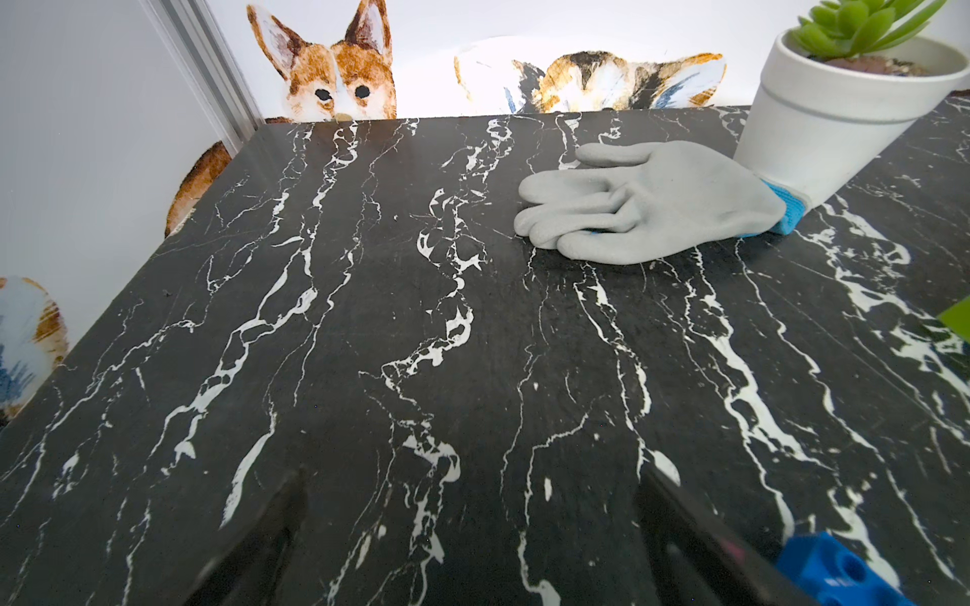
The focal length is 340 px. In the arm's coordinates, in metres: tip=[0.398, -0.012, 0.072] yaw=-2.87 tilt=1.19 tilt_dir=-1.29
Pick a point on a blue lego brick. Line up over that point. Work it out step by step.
Blue lego brick: pixel (830, 573)
Spot straight below the gripper: (481, 532)
Error right in the picture: about 0.119 m
Error up in the picture: about -0.016 m
Picture right, in the arm's axes = (cos(yaw), sin(yaw)) = (cos(-2.87), sin(-2.87)) = (-0.963, -0.268)
Picture up, in the arm's axes = (-sin(yaw), cos(yaw)) = (0.268, -0.963)
Move = error right * picture right + error up * picture up = 0.119 * (-0.963, -0.268) + (-0.016) * (0.268, -0.963) = (-0.119, -0.016) m
New position = tip + move = (0.398, -0.012) + (-0.119, -0.016) = (0.279, -0.028) m
Distance to move = sqrt((-0.119)^2 + (-0.016)^2) = 0.120 m
Lined up to begin with (within 0.02 m)? 0.120 >= 0.02, so no
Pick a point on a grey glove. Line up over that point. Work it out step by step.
Grey glove: pixel (675, 196)
Spot straight below the gripper: (481, 532)
Error right in the picture: about 0.134 m
Error up in the picture: about 0.170 m
Picture right, in the arm's axes = (cos(yaw), sin(yaw)) = (cos(-2.87), sin(-2.87)) = (-0.963, -0.268)
Picture up, in the arm's axes = (-sin(yaw), cos(yaw)) = (0.268, -0.963)
Move = error right * picture right + error up * picture up = 0.134 * (-0.963, -0.268) + 0.170 * (0.268, -0.963) = (-0.083, -0.200) m
New position = tip + move = (0.398, -0.012) + (-0.083, -0.200) = (0.315, -0.212) m
Distance to move = sqrt((-0.083)^2 + (-0.200)^2) = 0.217 m
Lined up to begin with (within 0.02 m)? 0.217 >= 0.02, so no
